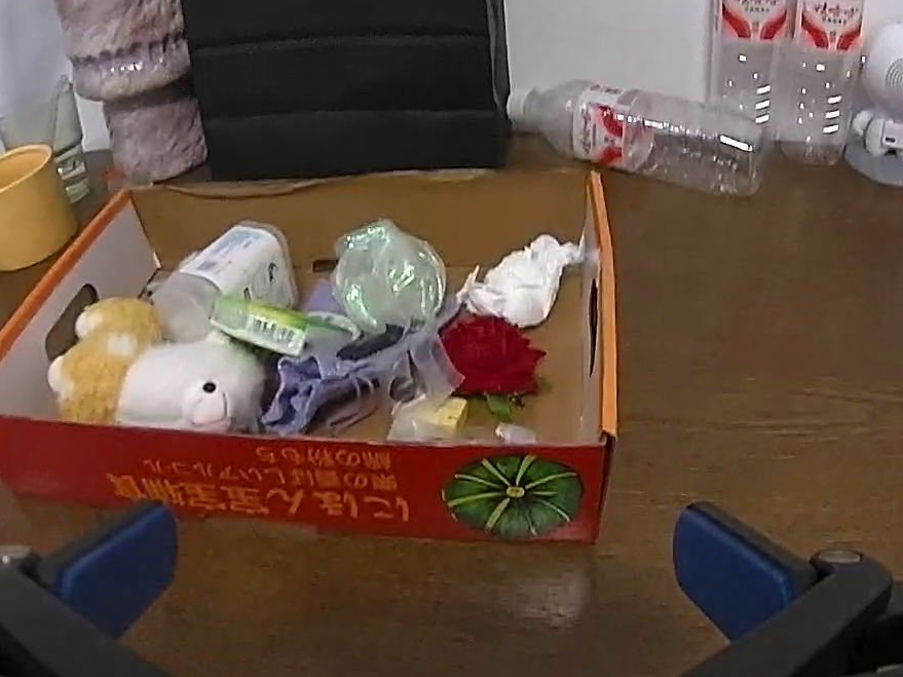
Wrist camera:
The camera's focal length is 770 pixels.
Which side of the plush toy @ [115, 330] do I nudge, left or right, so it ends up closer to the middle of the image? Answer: Left
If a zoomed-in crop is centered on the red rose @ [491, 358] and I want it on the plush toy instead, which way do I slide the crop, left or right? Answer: Left
